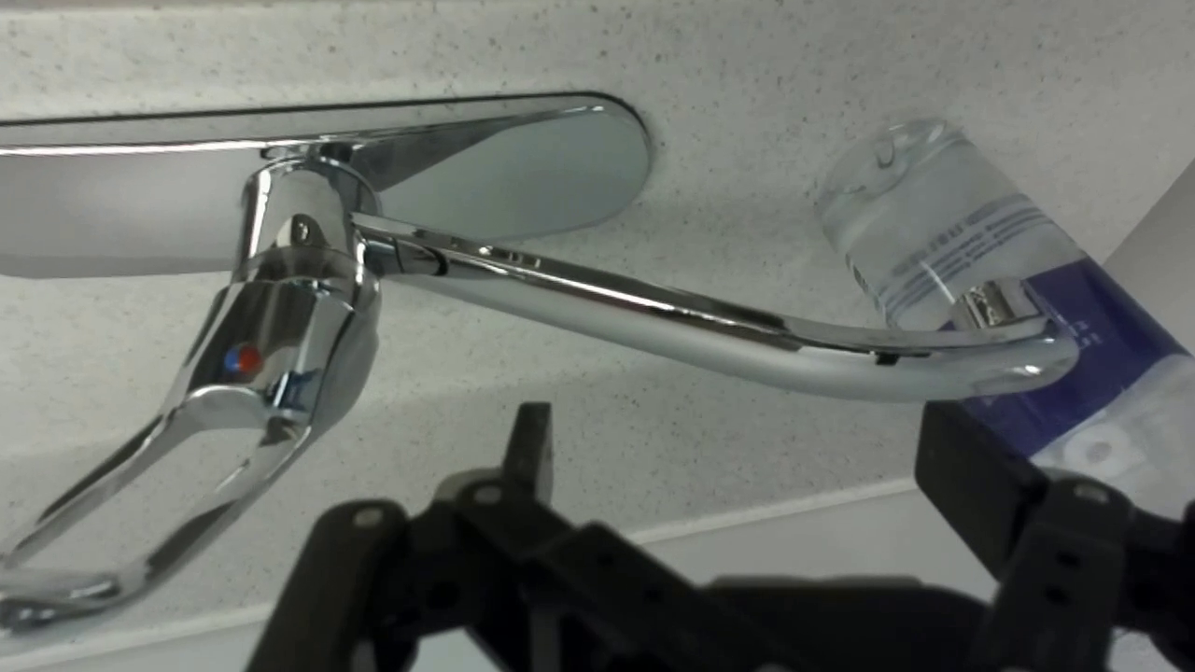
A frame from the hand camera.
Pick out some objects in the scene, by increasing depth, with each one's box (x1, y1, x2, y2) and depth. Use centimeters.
1. chrome faucet: [0, 95, 1077, 634]; 22.4 cm
2. clear plastic bottle: [818, 119, 1195, 517]; 29.4 cm

